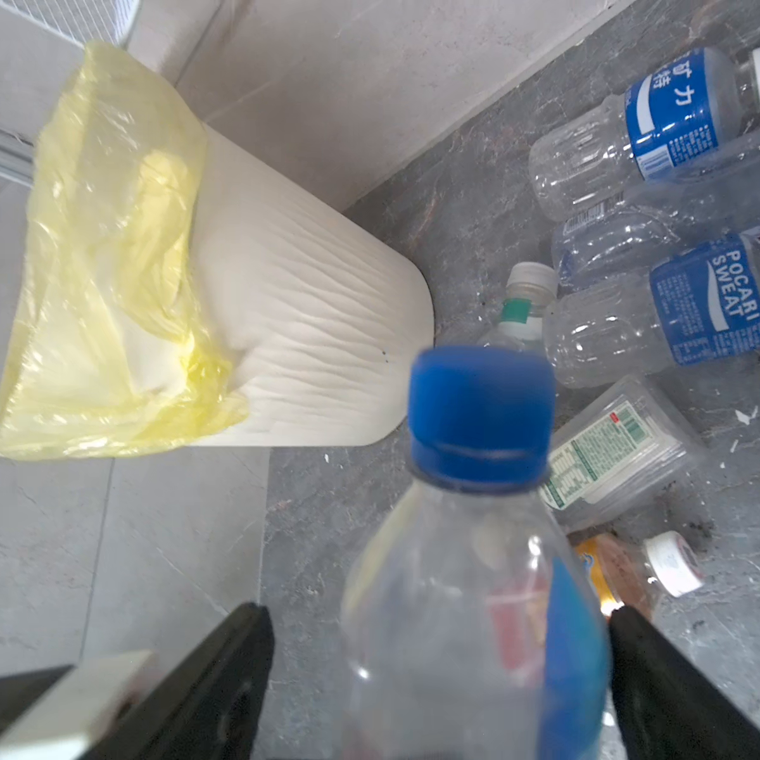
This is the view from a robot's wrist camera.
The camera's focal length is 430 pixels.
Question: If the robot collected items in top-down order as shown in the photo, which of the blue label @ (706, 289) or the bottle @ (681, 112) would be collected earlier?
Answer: The bottle

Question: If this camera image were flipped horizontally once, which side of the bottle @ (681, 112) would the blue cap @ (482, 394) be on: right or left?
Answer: Right

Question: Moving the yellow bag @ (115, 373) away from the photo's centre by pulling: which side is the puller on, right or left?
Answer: Left

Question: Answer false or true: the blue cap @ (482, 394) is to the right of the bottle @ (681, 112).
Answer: False

